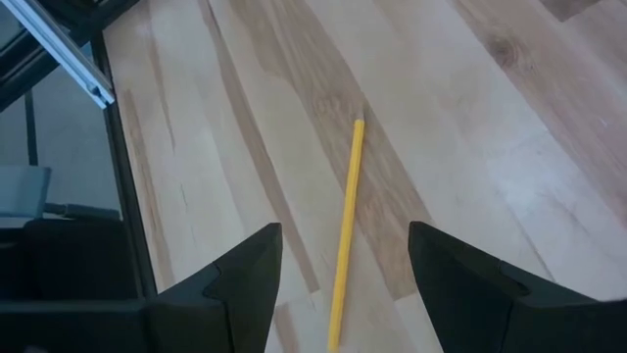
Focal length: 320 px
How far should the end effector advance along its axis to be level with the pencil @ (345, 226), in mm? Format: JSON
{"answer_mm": 101}
